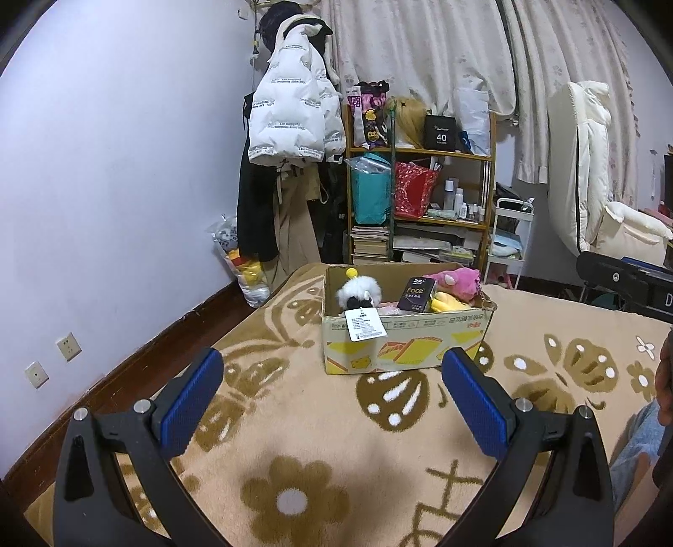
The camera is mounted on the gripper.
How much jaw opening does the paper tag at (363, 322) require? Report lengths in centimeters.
4.0 cm.

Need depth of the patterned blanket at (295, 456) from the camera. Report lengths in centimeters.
24.7 cm.

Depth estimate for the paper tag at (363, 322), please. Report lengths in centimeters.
30.1 cm.

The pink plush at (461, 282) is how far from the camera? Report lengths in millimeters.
347 mm.

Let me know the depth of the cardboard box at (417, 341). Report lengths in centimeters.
33.1 cm.

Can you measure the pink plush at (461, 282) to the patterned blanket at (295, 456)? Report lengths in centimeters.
32.4 cm.

